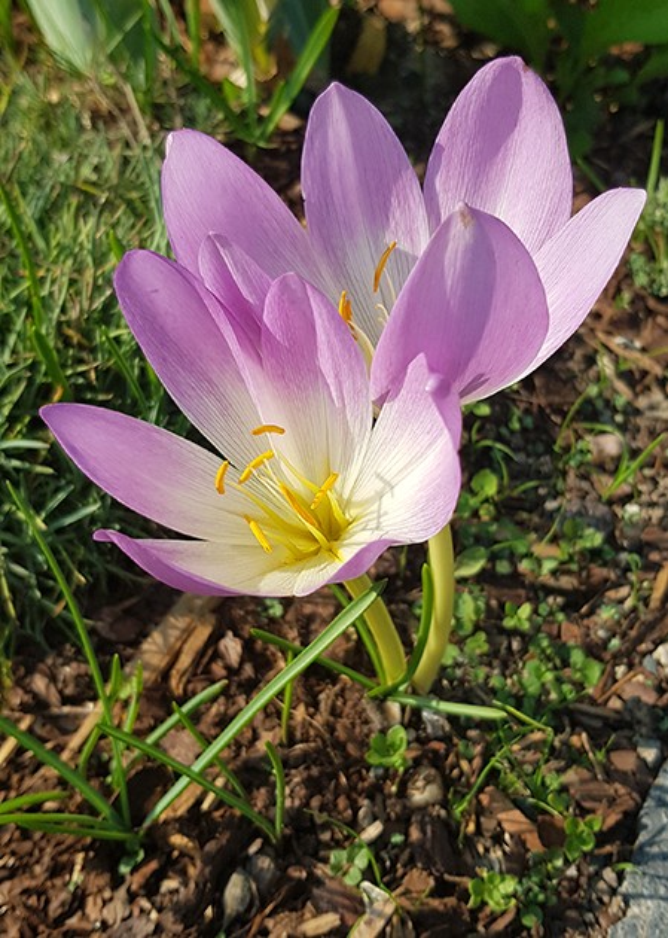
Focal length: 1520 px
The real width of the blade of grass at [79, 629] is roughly 0.3cm.
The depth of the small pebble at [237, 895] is 48.7cm.
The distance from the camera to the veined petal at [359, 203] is 39.2cm.
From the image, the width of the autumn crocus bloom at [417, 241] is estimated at 11.3cm.
